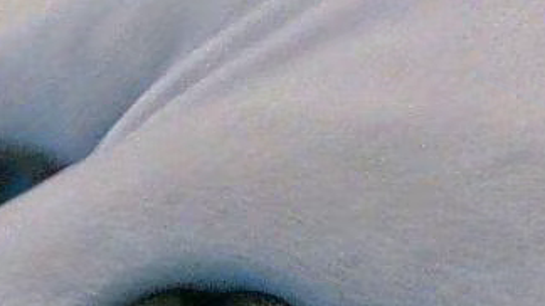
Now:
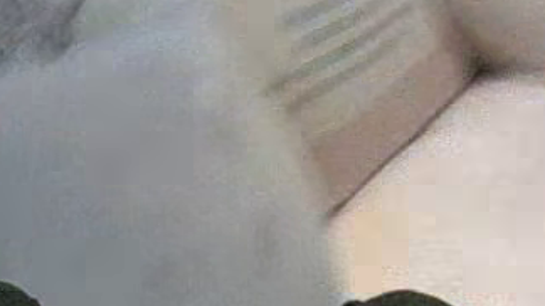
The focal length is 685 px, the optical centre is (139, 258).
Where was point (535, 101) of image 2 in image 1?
out of view
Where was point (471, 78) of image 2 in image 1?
out of view
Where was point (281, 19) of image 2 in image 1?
out of view
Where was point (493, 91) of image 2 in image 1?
out of view
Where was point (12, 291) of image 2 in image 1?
on the gripper
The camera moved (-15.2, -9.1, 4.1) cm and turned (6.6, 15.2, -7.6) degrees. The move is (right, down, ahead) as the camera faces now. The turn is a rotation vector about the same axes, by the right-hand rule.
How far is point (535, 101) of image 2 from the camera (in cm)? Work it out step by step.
In image 1: out of view, so can't triangulate
Depth by eye ≈ 84.9 cm
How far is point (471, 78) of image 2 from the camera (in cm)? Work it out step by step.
In image 1: out of view, so can't triangulate
Depth by eye ≈ 94.5 cm
